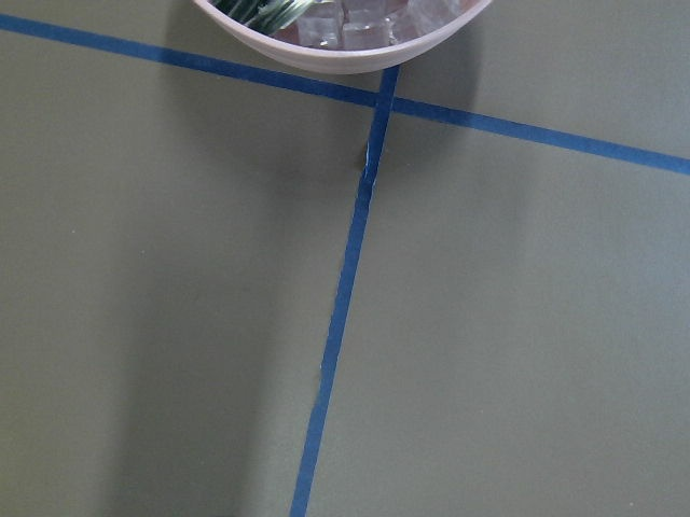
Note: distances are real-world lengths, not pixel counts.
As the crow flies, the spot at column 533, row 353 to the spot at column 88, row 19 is 365 mm.
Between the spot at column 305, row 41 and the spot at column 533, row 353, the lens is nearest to the spot at column 305, row 41.
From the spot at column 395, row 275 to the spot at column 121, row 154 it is 195 mm.
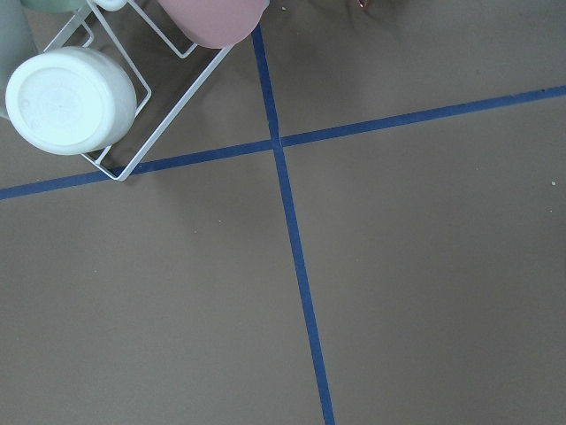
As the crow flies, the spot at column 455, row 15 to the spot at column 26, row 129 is 381 mm.
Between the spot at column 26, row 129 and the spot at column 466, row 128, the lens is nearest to the spot at column 26, row 129.
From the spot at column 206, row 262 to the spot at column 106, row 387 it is 152 mm.
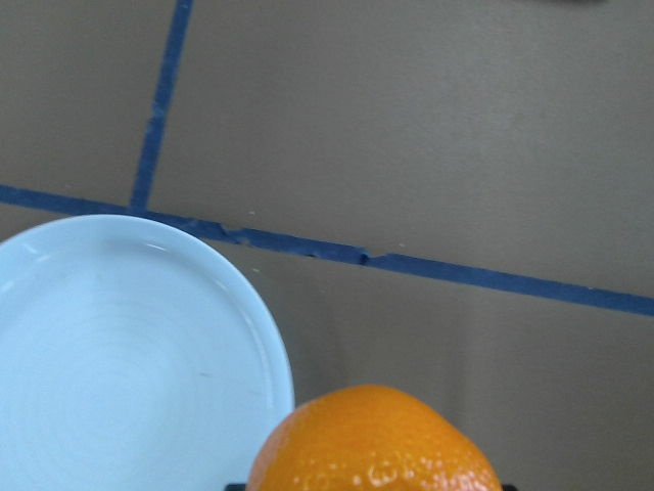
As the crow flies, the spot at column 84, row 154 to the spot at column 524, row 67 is 259 mm.
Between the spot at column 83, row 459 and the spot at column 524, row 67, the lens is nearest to the spot at column 83, row 459.
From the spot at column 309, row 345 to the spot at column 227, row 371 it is 43 mm.
